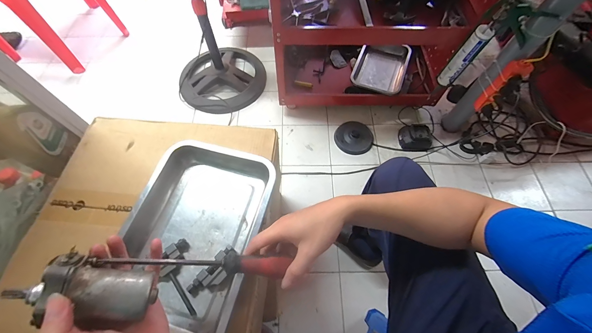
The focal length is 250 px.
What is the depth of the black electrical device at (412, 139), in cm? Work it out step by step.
Endpoints: (397, 137), (432, 137)
True span ≈ 14.2 cm
Span in pixels = 432 - 397 = 35 px
Depth = focal length * true span / span in pixels = 250 * 14.2 / 35 = 101.4 cm
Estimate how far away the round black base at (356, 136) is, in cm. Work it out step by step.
Endpoints: (333, 137), (373, 137)
True span ≈ 17.2 cm
Span in pixels = 373 - 333 = 40 px
Depth = focal length * true span / span in pixels = 250 * 17.2 / 40 = 107.5 cm
